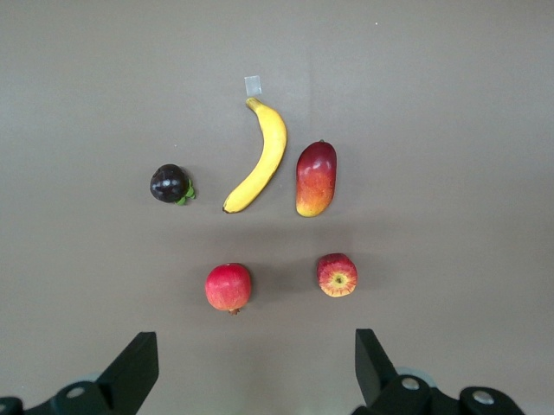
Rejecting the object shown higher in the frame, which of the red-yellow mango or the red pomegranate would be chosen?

the red pomegranate

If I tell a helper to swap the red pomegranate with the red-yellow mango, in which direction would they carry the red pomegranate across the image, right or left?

right

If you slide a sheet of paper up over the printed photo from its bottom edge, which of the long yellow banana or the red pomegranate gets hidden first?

the red pomegranate

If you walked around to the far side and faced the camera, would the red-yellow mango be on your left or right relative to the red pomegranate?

left

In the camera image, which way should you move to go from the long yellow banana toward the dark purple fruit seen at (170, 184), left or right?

left

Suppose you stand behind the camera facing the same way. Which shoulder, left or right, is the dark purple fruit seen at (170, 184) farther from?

right

